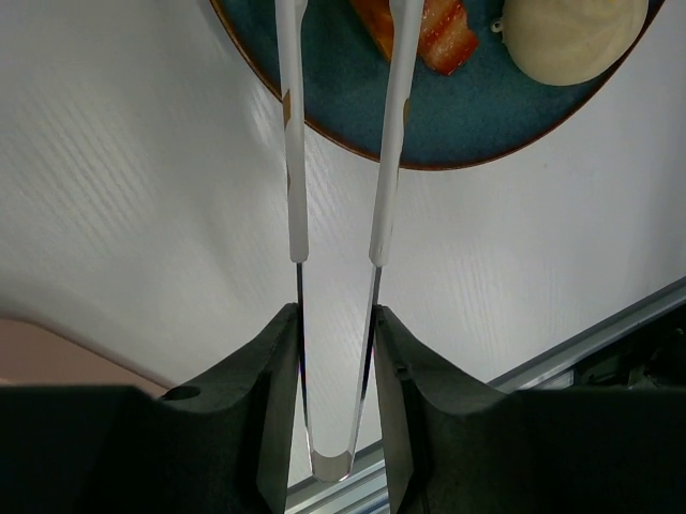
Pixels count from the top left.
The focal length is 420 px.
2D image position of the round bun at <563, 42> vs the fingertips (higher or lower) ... higher
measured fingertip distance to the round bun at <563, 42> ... 14.1 cm
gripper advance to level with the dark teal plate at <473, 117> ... 9.6 cm
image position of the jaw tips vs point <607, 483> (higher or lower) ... higher
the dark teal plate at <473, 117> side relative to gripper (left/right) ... right
